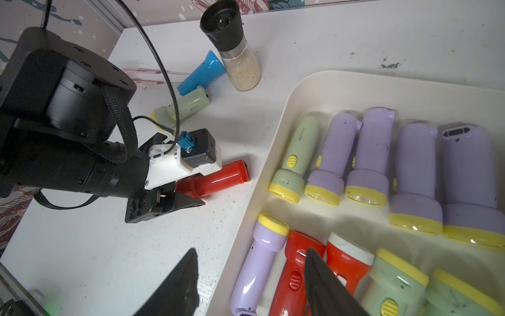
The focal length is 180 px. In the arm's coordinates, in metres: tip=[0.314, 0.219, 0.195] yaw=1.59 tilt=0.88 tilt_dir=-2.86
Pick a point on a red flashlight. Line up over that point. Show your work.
Red flashlight: at (290, 300)
Going straight down, the gripper lands at: (285, 242)
Offset right in the image ≈ 0.003 m
Offset up in the image ≈ -0.055 m
Image right, in the arm's axes = (cos(yaw), sin(yaw)) = (cos(1.59), sin(1.59)) = (-0.019, 1.000)
Image up, in the arm's axes = (-sin(yaw), cos(yaw)) = (-1.000, -0.019)
Move = offset right · image right + offset up · image up = 0.003 · (-0.019, 1.000) + (-0.055) · (-1.000, -0.019) = (0.055, 0.004) m
Target = tip + move = (0.314, 0.219) + (0.055, 0.004) = (0.369, 0.223) m
Distance to move = √(0.055² + 0.004²) = 0.055 m
Lined up before the move (within 0.02 m)? 0.055 ≥ 0.02, so no
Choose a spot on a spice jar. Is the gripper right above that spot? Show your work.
Spice jar: at (221, 20)
Going straight down, the gripper lands at: (285, 242)
Offset right in the image ≈ -0.066 m
Offset up in the image ≈ 0.286 m
Image right, in the arm's axes = (cos(yaw), sin(yaw)) = (cos(1.59), sin(1.59)) = (-0.019, 1.000)
Image up, in the arm's axes = (-sin(yaw), cos(yaw)) = (-1.000, -0.019)
Move = offset right · image right + offset up · image up = -0.066 · (-0.019, 1.000) + 0.286 · (-1.000, -0.019) = (-0.285, -0.071) m
Target = tip + move = (0.314, 0.219) + (-0.285, -0.071) = (0.029, 0.148) m
Distance to move = √((-0.285)² + (-0.071)²) = 0.294 m
Lined up (within 0.02 m)? 0.294 ≥ 0.02, so no
